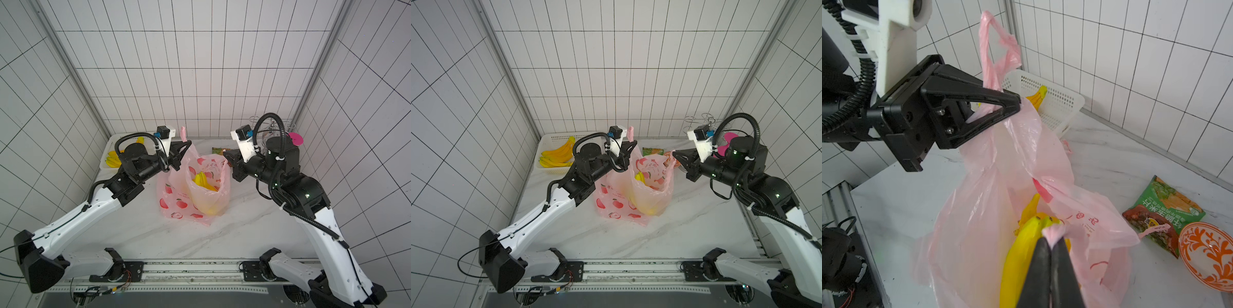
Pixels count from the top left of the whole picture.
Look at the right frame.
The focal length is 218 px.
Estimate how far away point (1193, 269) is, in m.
0.431
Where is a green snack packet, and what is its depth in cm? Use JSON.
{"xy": [1164, 213], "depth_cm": 50.1}
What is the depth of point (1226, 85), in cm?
48.5
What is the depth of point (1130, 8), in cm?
54.9
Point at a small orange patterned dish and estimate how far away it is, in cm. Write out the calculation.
Location: (1213, 258)
Opposite edges: (1194, 276), (1232, 238)
Span in the image = √((1232 - 1194)² + (276 - 238)²) = 54 px
Actual span ≈ 10.5 cm
Depth = focal length × actual span / span in the image = 218 × 10.5 / 54 = 42.4 cm
